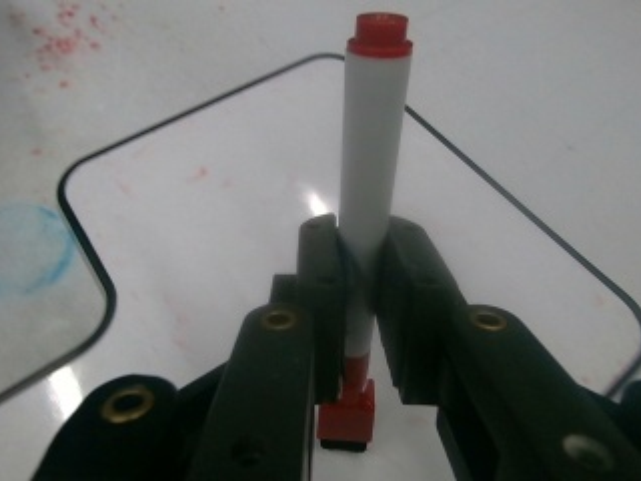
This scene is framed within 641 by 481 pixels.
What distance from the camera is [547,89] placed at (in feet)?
0.776

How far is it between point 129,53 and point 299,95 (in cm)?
9.9

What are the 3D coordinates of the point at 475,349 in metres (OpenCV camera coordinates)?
(0.023, 0.016, 0.064)

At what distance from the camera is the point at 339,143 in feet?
0.675

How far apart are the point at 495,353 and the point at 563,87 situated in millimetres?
229

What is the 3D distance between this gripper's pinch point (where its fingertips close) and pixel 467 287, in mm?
77

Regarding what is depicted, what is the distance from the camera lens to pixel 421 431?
143 millimetres

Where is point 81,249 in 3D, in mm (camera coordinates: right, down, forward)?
(-96, 4, 174)

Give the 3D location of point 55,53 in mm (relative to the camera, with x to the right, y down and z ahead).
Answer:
(-143, -101, 233)

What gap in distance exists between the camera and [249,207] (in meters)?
0.184

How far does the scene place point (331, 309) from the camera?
0.078 meters

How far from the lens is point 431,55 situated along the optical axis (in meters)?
0.246

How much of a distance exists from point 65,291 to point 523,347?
0.162 m

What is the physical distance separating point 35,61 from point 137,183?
0.358 feet

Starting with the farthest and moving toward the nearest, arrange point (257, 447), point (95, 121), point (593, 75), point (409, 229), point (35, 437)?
point (593, 75)
point (95, 121)
point (35, 437)
point (409, 229)
point (257, 447)

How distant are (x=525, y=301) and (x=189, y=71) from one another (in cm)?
19.8

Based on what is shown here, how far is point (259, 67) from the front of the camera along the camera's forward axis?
0.769ft

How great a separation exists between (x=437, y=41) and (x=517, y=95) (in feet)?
0.190

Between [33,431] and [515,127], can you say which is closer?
[33,431]

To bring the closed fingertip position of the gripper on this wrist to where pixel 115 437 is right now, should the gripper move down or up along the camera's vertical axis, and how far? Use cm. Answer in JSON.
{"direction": "down", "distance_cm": 1.8}

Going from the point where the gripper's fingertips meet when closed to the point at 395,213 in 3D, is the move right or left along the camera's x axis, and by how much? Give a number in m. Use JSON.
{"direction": "right", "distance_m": 0.023}

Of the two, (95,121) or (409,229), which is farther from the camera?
(95,121)

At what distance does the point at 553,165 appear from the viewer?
0.684 ft

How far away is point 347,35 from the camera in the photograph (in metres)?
0.251

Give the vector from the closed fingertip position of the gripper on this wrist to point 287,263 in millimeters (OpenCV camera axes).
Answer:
(-22, 3, 59)

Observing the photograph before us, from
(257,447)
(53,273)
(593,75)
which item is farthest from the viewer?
(593,75)

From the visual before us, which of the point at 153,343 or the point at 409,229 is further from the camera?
the point at 153,343
